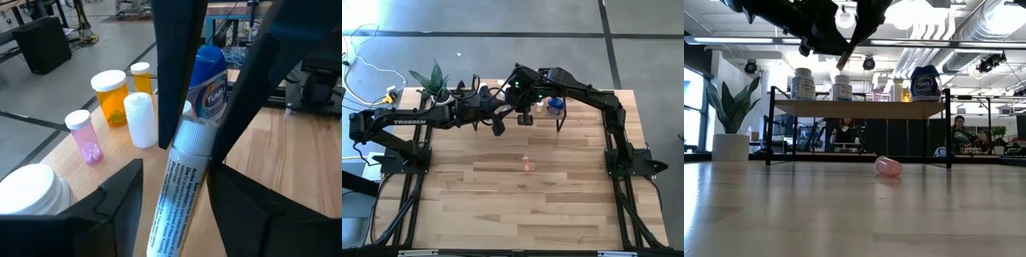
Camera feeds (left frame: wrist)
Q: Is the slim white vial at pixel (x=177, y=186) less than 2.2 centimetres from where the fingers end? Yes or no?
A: yes
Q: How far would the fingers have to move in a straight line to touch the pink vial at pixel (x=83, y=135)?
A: roughly 167 millimetres
